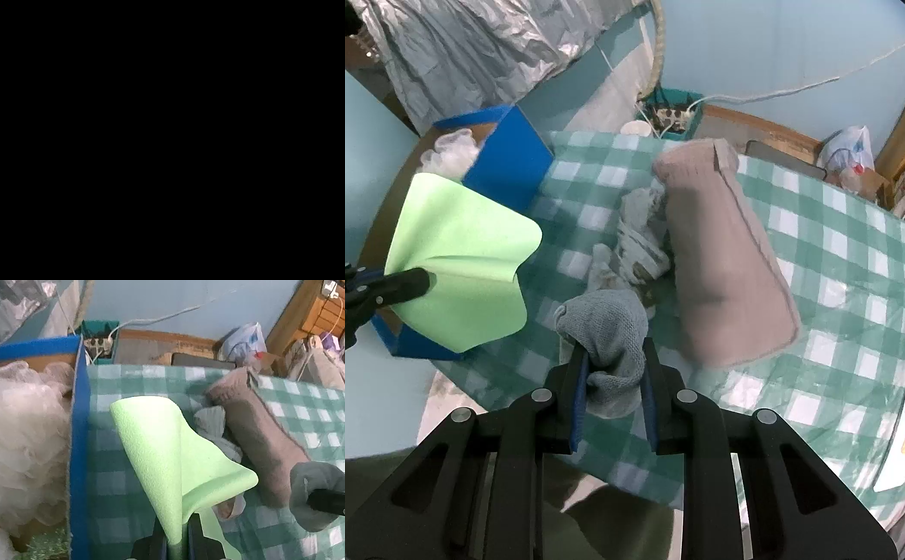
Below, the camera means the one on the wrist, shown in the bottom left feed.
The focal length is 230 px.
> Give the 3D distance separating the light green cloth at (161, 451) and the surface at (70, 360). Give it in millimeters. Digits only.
210
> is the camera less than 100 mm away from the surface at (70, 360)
no
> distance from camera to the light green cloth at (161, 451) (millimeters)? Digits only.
105
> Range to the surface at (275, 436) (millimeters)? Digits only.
311
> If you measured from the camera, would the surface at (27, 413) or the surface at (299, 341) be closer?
surface at (27, 413)
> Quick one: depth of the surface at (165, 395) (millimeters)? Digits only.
351
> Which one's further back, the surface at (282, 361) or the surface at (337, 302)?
surface at (282, 361)
